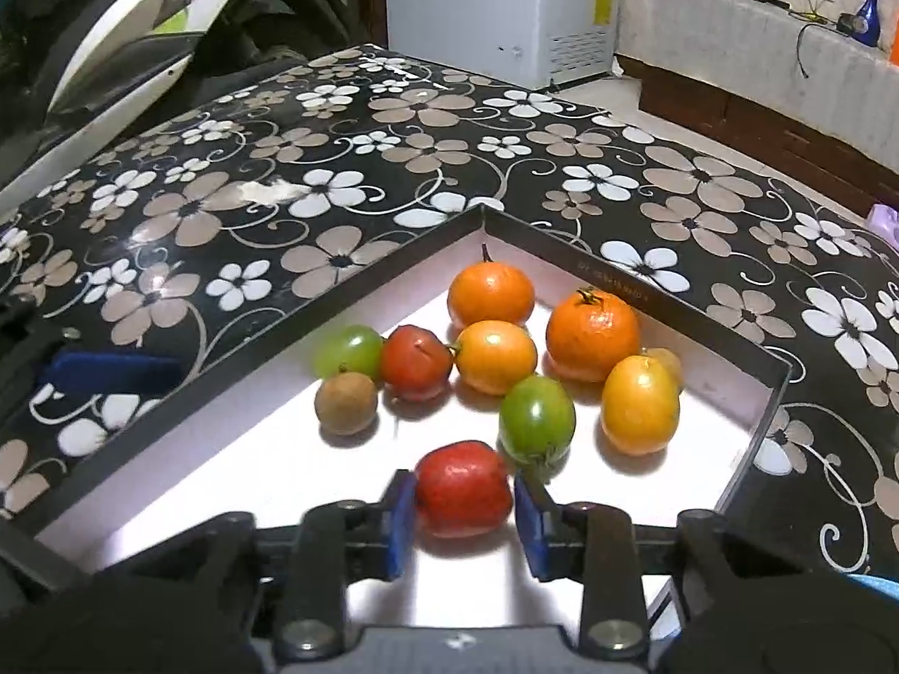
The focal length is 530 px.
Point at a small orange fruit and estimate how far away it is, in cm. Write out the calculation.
Pixel: (496, 356)
Edges: (455, 359), (537, 359)
Size in pixels = 537 - 455 = 82 px
Physical size ≈ 3.4 cm
Distance = focal length · physical size / size in pixels = 530 · 3.4 / 82 = 22.0 cm
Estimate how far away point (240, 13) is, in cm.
99.6
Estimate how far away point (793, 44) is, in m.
1.107
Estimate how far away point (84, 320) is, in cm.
27.4
